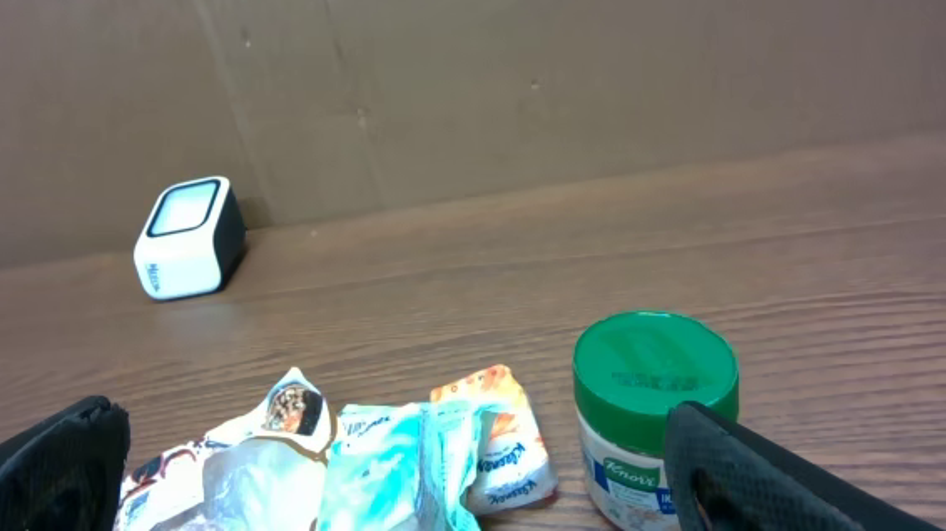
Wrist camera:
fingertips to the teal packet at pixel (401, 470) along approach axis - 9.1 cm
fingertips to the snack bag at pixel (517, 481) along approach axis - 11.7 cm
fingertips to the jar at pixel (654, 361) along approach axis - 11.3 cm
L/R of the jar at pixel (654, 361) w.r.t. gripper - Right
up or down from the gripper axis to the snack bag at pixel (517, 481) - Down
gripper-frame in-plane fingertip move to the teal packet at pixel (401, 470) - 0.2 cm to the left, then 11.3 cm down
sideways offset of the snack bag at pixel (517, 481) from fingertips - 5.3 cm to the right
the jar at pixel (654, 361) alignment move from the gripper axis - 10.4 cm to the right, then 7.5 cm down
